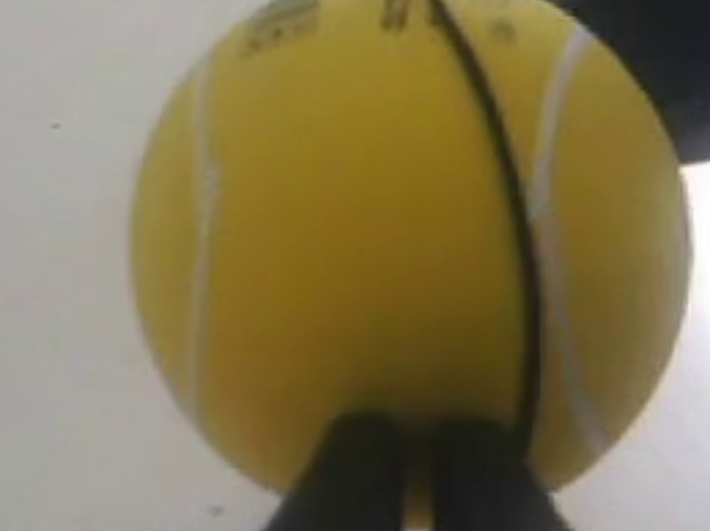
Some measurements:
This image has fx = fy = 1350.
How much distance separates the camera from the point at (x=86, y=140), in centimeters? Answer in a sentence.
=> In this image, the depth of the point at (x=86, y=140) is roughly 57.9 centimeters.
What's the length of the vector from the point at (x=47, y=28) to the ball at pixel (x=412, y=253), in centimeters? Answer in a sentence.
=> The point at (x=47, y=28) and the ball at pixel (x=412, y=253) sit about 59.9 centimeters from each other.
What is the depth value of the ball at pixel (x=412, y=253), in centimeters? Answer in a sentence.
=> From where the picture was taken, the ball at pixel (x=412, y=253) is about 12.6 centimeters away.
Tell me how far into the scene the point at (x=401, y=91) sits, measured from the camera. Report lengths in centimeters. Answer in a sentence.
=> The point at (x=401, y=91) lies at roughly 12.9 centimeters from the camera.
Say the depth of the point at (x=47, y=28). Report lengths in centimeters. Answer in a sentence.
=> Looking through the camera, the point at (x=47, y=28) is about 69.1 centimeters away.
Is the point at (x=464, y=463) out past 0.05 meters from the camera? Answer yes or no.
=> Yes.
